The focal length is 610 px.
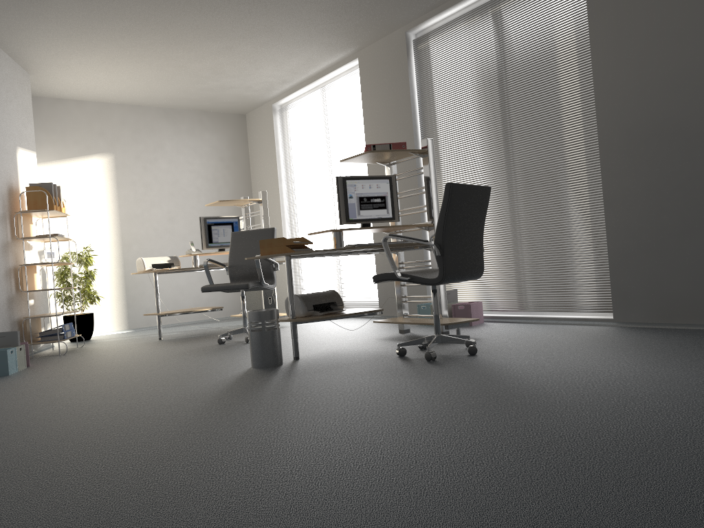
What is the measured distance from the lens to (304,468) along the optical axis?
187 cm

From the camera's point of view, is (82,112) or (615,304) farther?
(82,112)

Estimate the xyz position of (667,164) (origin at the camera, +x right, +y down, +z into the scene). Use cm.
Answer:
(215, -68, 416)

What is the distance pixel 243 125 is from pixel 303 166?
164 cm

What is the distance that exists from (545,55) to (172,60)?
12.8 feet

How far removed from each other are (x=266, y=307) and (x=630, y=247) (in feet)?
12.5

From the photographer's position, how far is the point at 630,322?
14.6ft

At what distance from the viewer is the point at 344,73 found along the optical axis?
7.29m

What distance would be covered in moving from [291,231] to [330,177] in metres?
1.18

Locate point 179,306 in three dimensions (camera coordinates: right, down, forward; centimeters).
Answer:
(-237, 58, 834)

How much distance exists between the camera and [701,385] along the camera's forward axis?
251 cm

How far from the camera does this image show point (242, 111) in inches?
349

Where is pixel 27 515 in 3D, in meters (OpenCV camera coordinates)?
(-0.89, 0.69, 1.67)

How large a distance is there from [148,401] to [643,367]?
249 cm

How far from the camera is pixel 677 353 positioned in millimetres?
3261

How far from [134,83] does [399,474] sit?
6.73m

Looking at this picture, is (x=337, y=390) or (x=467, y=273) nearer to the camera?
(x=337, y=390)

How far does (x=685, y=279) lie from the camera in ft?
13.5

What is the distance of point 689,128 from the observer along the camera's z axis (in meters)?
4.03

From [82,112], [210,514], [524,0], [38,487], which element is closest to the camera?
[210,514]

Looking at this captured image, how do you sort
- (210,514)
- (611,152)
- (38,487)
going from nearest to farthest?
1. (210,514)
2. (38,487)
3. (611,152)

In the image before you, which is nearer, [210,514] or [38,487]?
[210,514]

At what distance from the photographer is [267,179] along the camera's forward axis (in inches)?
342
